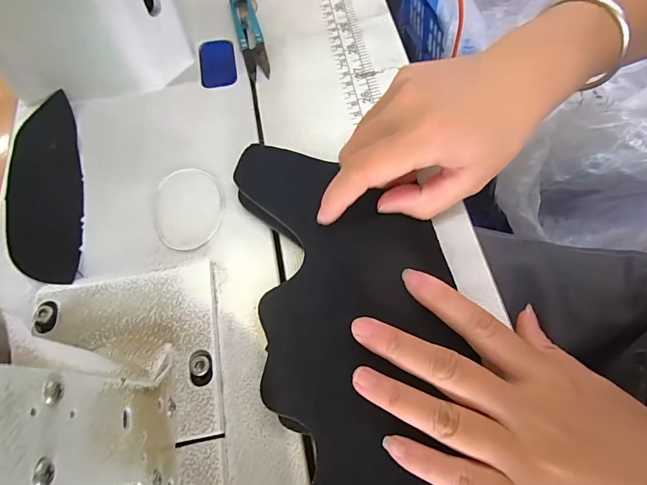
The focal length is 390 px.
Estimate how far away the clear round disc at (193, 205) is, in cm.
25.5
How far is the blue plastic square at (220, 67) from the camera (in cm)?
31.6
